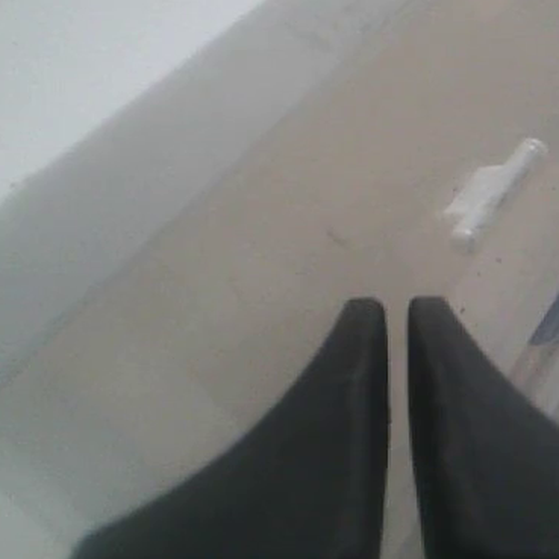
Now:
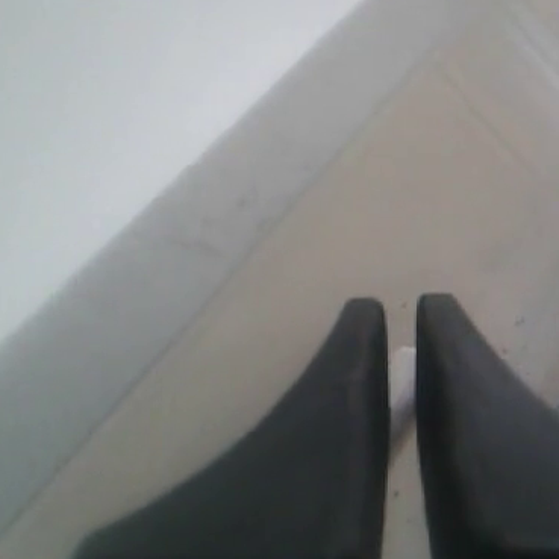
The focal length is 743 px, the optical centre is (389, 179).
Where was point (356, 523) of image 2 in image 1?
on the gripper
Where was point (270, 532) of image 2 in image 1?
on the gripper
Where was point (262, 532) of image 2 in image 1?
on the gripper
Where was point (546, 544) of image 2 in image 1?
on the gripper
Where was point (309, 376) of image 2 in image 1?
on the gripper
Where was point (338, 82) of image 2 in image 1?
out of view
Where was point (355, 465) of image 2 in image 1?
on the gripper
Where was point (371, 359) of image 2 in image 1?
on the gripper
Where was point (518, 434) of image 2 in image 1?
on the gripper
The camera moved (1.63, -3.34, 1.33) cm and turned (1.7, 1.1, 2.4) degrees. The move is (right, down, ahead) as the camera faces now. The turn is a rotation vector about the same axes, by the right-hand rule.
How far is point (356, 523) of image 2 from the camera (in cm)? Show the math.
Match in image 1: it moves with the camera, so can't triangulate
Depth ≈ 5.6 cm
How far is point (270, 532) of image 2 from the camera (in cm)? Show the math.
Match in image 1: it moves with the camera, so can't triangulate
Depth ≈ 5.4 cm
